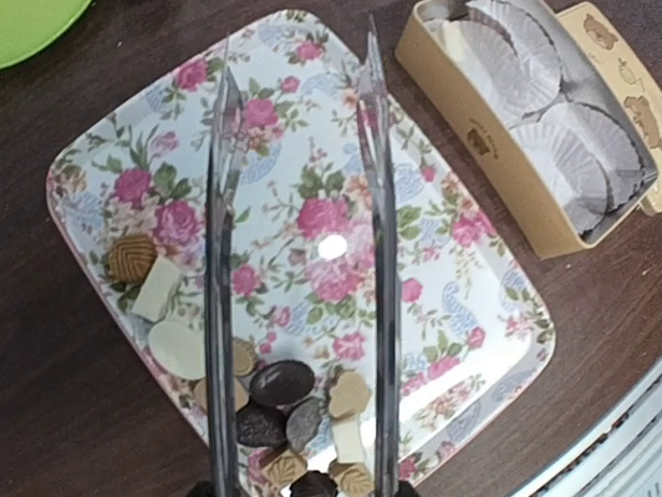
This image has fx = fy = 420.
1. Do you know how wide the chocolate @ [283, 383] is (cm)? Format: JSON
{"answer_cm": 2.4}
2. What depth does the camera see the floral tray @ [477, 324] at (cm)? Format: JSON
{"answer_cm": 24.9}
3. What is the longest dimension of the chocolate @ [283, 383] (cm)? Format: JSON
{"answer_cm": 3.5}
4. How much is the distance from the floral tray @ [477, 324] to the chocolate @ [283, 383] (cm)? Format: JSON
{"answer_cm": 12.7}
